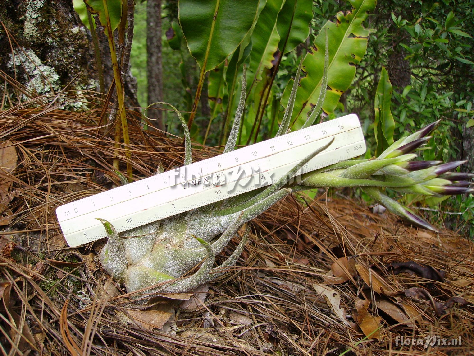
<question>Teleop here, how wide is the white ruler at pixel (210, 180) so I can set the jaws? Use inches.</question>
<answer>~0.9 inches</answer>
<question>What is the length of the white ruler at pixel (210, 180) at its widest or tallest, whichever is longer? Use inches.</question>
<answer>~7.0 inches</answer>
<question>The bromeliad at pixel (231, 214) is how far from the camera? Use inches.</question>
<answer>~7.4 inches</answer>
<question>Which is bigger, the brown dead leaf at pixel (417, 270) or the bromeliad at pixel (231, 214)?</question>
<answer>The bromeliad</answer>
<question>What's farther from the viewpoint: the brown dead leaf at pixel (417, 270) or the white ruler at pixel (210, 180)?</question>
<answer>The brown dead leaf</answer>
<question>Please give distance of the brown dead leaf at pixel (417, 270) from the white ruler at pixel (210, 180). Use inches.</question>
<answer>~5.9 inches</answer>
